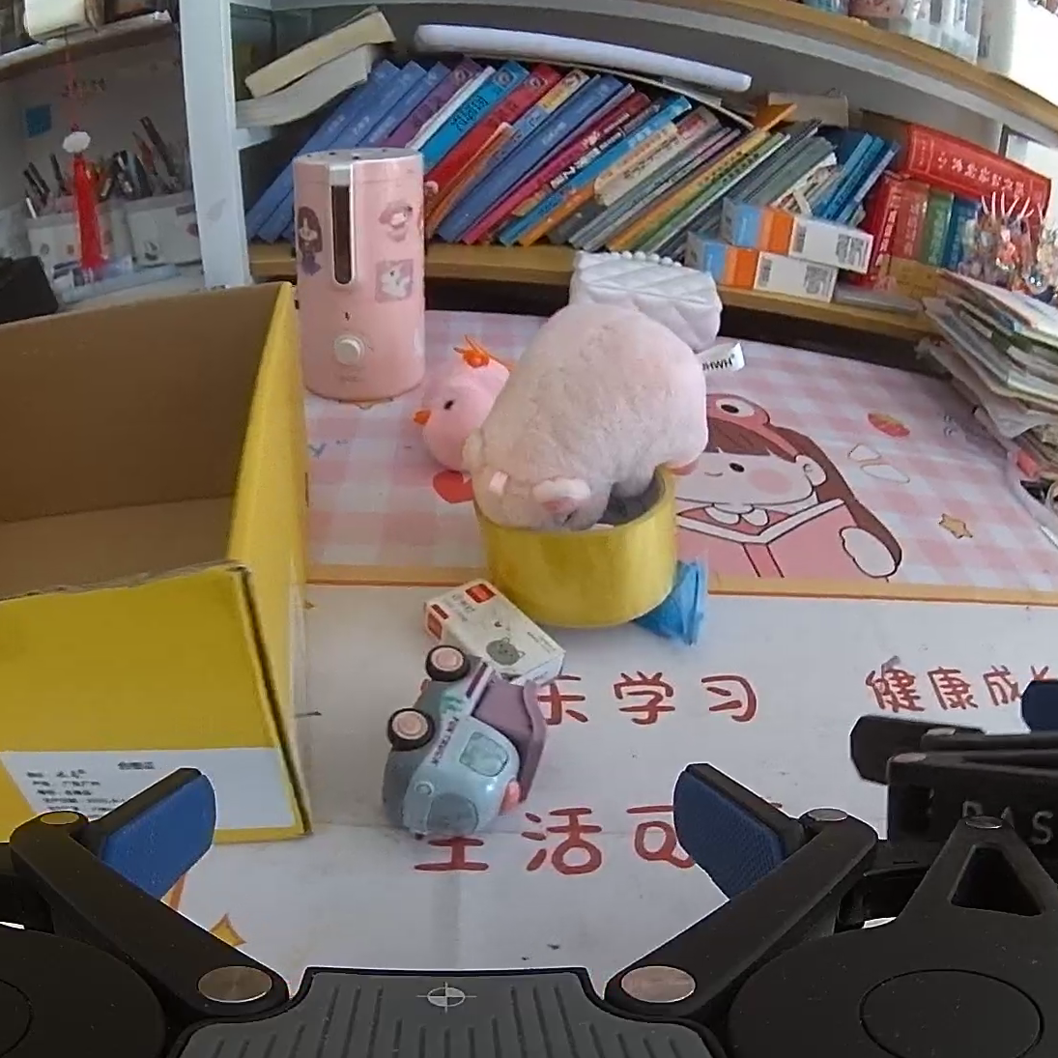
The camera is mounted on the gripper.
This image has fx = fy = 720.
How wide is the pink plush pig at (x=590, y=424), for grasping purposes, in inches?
2.9 in
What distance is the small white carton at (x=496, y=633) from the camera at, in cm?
28.3 cm
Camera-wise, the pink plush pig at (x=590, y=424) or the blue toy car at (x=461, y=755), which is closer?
The blue toy car
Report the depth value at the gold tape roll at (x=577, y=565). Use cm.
27.6 cm
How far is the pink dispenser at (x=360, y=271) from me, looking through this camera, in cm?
40.2 cm
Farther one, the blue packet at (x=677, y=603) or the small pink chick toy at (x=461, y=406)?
The small pink chick toy
